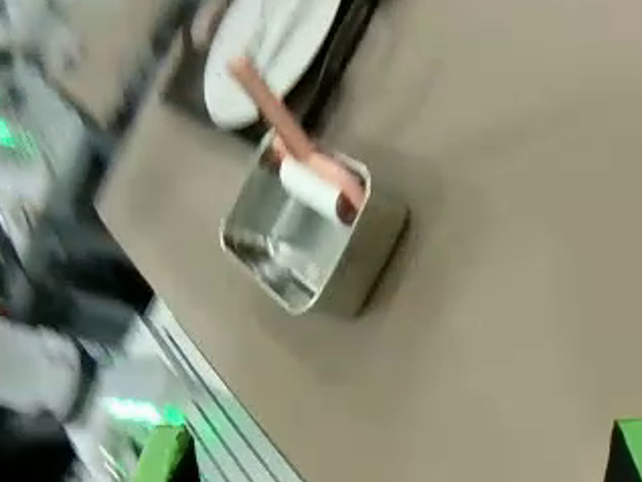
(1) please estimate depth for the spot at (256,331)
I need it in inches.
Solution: 27.1 inches.
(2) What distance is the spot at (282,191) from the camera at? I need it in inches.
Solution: 27.6 inches.
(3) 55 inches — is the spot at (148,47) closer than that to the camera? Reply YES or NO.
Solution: NO.
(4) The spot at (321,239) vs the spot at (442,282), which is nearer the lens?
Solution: The spot at (442,282).
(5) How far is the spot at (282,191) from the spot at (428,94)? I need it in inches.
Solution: 6.9 inches.
